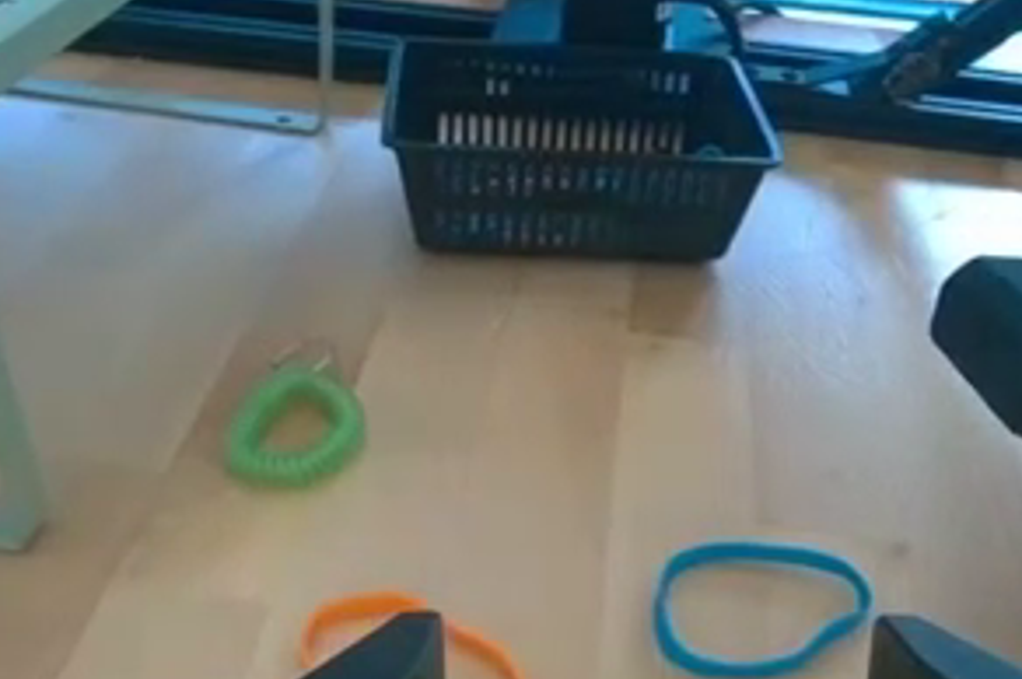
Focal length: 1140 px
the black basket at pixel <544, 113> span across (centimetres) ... 15.2
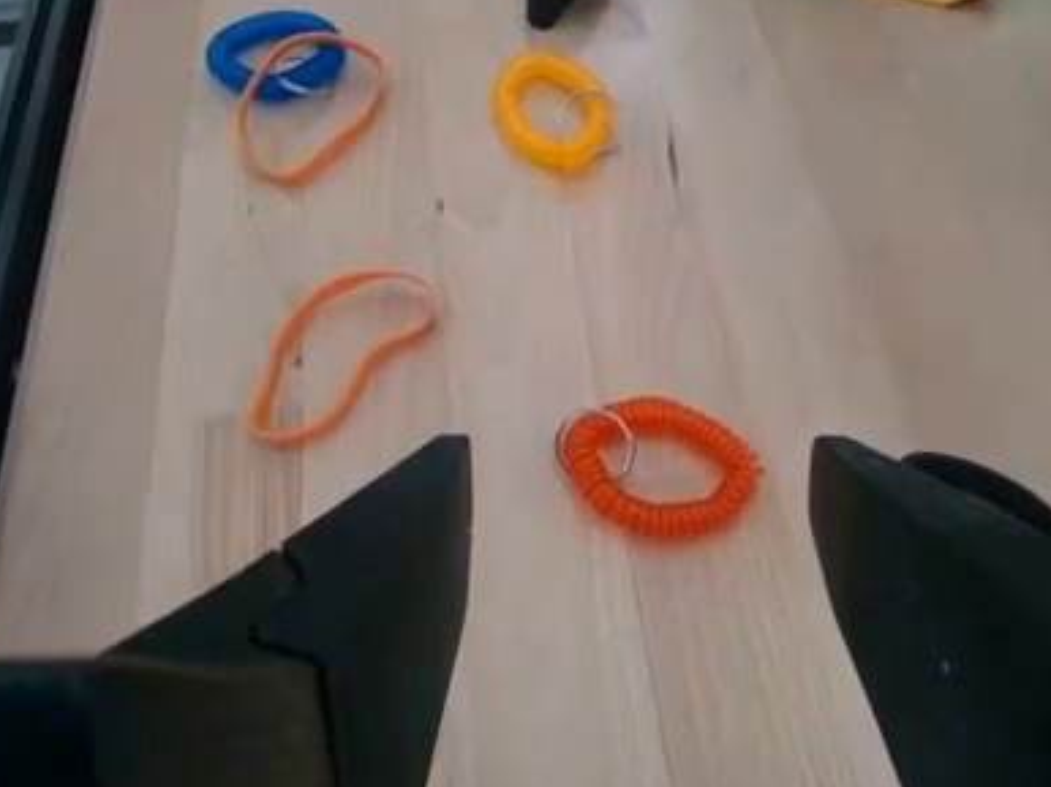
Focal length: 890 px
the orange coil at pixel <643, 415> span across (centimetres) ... 5.7
